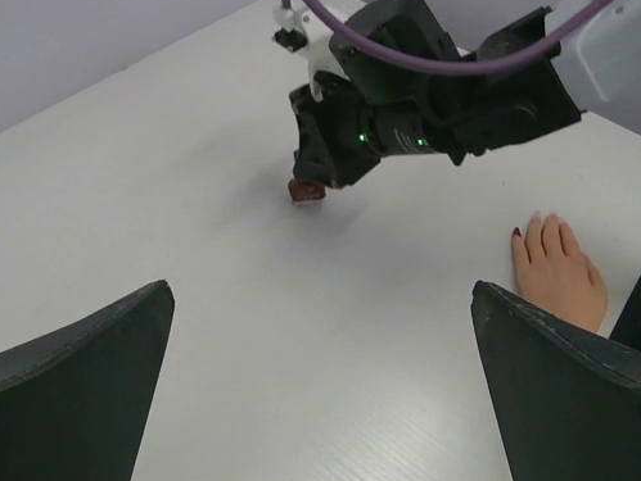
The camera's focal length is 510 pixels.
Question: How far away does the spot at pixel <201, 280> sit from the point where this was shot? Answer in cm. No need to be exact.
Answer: 52 centimetres

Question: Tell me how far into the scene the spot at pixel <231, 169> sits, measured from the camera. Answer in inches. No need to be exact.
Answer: 24 inches

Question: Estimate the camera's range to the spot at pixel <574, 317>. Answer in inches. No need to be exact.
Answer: 18 inches

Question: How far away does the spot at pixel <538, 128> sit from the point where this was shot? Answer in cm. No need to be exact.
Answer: 34 centimetres

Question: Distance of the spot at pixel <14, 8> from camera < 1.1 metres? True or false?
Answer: true

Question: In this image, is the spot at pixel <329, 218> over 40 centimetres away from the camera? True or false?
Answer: true

